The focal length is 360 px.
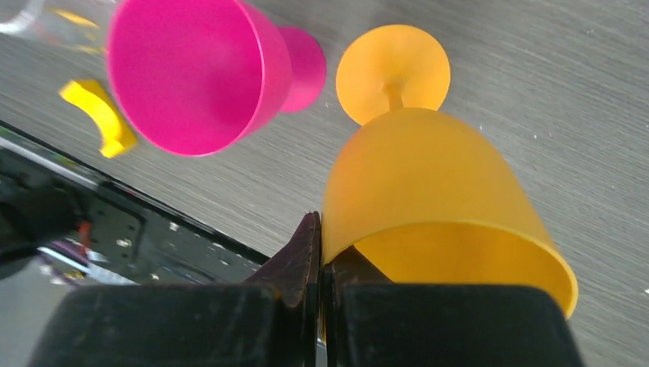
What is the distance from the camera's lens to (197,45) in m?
0.22

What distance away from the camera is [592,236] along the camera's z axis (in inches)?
12.21

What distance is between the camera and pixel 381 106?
0.768ft

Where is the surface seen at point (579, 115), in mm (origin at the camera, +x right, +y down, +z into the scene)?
(209, -55, 284)

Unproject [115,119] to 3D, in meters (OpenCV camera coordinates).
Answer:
(-0.213, -0.066, 0.363)

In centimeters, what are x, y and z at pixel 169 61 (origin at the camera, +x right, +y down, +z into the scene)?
(-8.9, -7.0, 20.4)

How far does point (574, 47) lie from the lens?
270 millimetres

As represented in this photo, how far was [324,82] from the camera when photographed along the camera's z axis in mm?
319

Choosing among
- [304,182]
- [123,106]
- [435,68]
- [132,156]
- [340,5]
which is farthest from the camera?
[132,156]

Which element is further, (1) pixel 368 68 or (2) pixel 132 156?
(2) pixel 132 156

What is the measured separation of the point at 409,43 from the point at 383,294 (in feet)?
0.70

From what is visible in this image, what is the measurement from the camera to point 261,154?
1.154 feet

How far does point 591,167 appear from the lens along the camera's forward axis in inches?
11.56

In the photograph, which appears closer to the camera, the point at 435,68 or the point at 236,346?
the point at 236,346

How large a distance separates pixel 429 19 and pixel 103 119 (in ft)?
1.08

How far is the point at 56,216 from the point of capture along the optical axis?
377mm

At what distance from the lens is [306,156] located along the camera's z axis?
343mm

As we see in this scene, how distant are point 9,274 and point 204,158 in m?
0.20

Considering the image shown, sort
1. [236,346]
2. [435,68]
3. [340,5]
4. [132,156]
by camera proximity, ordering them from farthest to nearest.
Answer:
1. [132,156]
2. [340,5]
3. [435,68]
4. [236,346]

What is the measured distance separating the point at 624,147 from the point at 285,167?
0.961 feet

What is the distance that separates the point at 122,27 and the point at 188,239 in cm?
27.3

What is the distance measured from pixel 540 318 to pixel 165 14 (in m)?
0.21

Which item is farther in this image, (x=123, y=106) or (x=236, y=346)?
(x=123, y=106)
